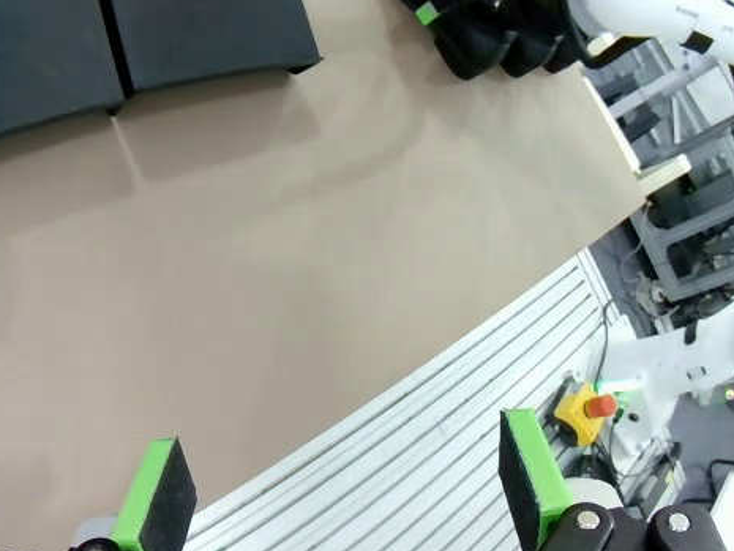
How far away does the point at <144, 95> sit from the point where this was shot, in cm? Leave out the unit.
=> 47.5
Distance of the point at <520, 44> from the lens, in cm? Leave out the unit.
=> 83.5
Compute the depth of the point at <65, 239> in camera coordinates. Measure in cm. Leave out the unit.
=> 44.5
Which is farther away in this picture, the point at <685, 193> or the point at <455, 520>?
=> point at <685, 193>
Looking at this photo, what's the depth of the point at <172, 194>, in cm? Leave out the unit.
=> 51.3
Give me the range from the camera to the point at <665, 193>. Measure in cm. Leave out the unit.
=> 257.8
